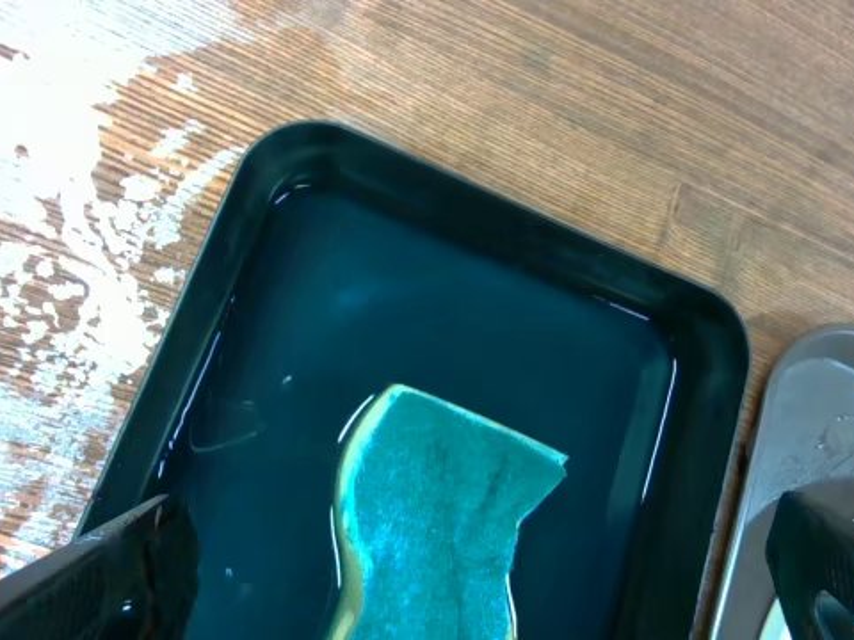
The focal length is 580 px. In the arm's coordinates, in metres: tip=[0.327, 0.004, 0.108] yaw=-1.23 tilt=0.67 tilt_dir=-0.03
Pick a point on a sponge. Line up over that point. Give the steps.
Sponge: at (442, 507)
Going straight down, the gripper lands at: (400, 473)
Error right in the image ≈ 0.014 m
Error up in the image ≈ -0.010 m
Image right, in the arm's axes = (cos(yaw), sin(yaw)) = (cos(-1.23), sin(-1.23)) = (0.334, -0.942)
Image up, in the arm's axes = (-sin(yaw), cos(yaw)) = (0.942, 0.334)
Move = error right · image right + error up · image up = 0.014 · (0.334, -0.942) + (-0.010) · (0.942, 0.334) = (-0.005, -0.017) m
Goal = tip + move = (0.327, 0.004) + (-0.005, -0.017) = (0.322, -0.013) m
Distance to move = √((-0.005)² + (-0.017)²) = 0.018 m
Lined up before the move (within 0.02 m)? 0.018 < 0.02, so yes
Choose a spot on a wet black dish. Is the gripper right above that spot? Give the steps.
Wet black dish: at (497, 205)
Going straight down, the gripper lands at: (400, 473)
Error right in the image ≈ 0.029 m
Error up in the image ≈ 0.087 m
Image right, in the arm's axes = (cos(yaw), sin(yaw)) = (cos(-1.23), sin(-1.23)) = (0.334, -0.942)
Image up, in the arm's axes = (-sin(yaw), cos(yaw)) = (0.942, 0.334)
Move = error right · image right + error up · image up = 0.029 · (0.334, -0.942) + 0.087 · (0.942, 0.334) = (0.092, 0.002) m
Goal = tip + move = (0.327, 0.004) + (0.092, 0.002) = (0.419, 0.006) m
Distance to move = √(0.092² + 0.002²) = 0.092 m
Lined up (within 0.02 m)? 0.092 ≥ 0.02, so no
